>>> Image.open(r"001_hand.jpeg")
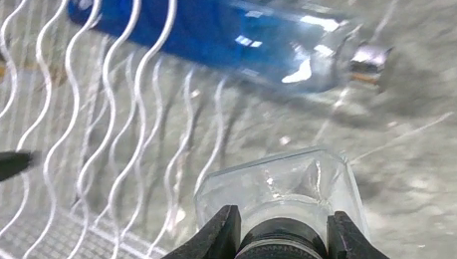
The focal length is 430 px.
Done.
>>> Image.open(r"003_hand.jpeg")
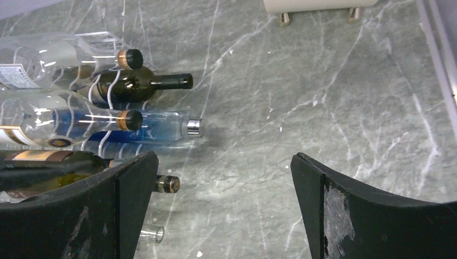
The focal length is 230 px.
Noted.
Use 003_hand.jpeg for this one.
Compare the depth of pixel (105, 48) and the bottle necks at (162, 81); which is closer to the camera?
Pixel (105, 48).

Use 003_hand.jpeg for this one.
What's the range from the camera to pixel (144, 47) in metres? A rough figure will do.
0.53 m.

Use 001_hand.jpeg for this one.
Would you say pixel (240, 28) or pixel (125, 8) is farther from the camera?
Pixel (125, 8).

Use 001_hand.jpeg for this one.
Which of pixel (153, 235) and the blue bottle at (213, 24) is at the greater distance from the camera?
Pixel (153, 235).

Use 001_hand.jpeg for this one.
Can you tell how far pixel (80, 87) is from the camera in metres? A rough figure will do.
0.55 m.

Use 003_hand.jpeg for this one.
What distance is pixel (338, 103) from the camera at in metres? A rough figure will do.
0.40 m.

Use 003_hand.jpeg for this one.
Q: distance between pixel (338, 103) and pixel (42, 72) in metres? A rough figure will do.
0.48 m.

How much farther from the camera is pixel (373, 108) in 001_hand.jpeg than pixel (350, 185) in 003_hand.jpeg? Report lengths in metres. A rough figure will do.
0.25 m.

